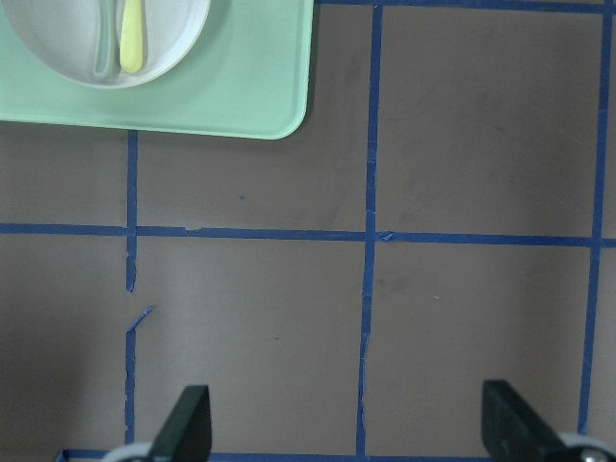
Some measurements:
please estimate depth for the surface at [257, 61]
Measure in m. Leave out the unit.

0.446

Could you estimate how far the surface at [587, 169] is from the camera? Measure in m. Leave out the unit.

0.460

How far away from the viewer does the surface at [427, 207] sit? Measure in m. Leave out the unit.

0.460

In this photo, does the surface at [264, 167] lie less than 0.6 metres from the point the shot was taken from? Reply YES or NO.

YES.

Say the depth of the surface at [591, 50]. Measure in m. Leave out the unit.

0.452

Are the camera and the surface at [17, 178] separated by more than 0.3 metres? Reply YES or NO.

YES.

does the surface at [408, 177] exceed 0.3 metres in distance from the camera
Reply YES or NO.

YES.

